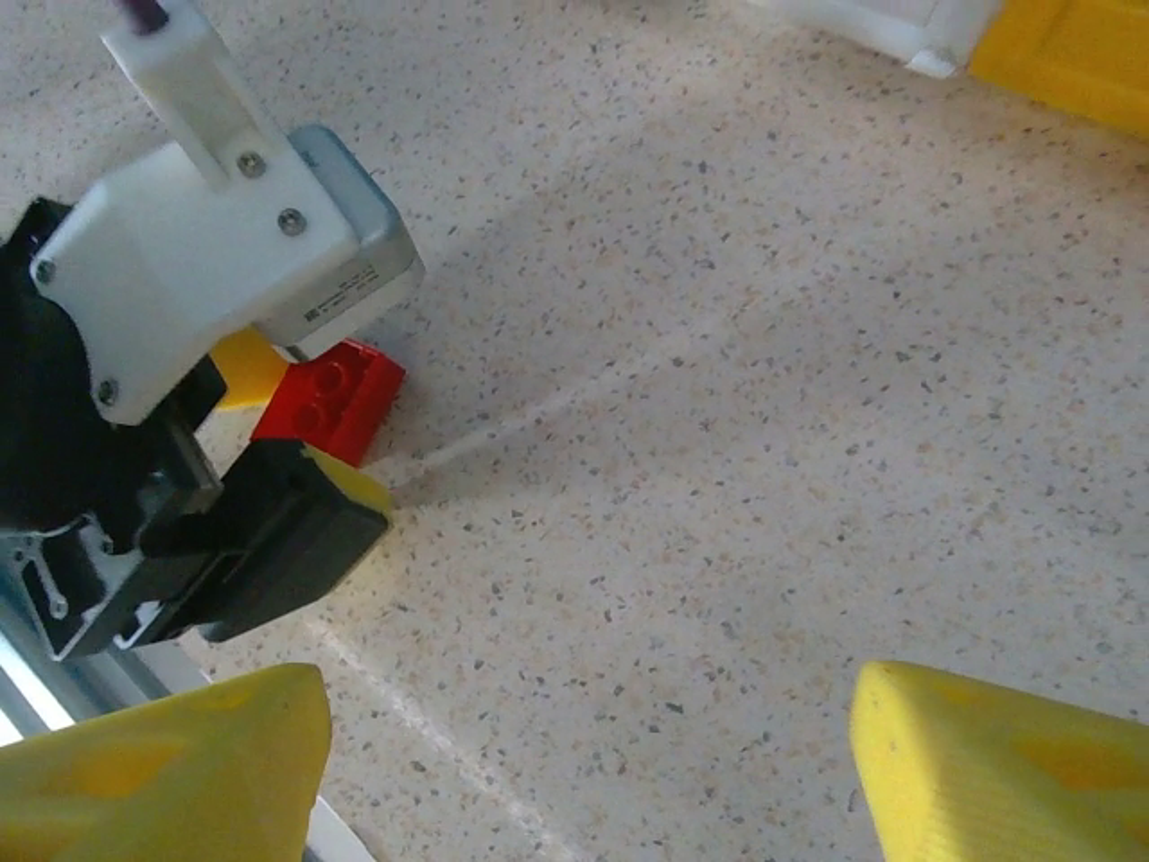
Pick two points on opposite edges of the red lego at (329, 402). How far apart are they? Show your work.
Real size: about 3.6 cm
Edge pixels: (284, 378), (377, 428)
Size in the image = sqrt((377 - 284)^2 + (428 - 378)^2) = 106 px
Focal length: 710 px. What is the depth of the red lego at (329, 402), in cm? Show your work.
Distance = focal length * real size / size in the image = 710 * 3.6 / 106 = 24.1 cm
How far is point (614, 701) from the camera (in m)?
0.218
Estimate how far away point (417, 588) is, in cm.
24.1
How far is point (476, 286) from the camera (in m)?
0.264
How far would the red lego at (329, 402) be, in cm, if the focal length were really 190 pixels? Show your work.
Distance = focal length * real size / size in the image = 190 * 3.6 / 106 = 6.5 cm
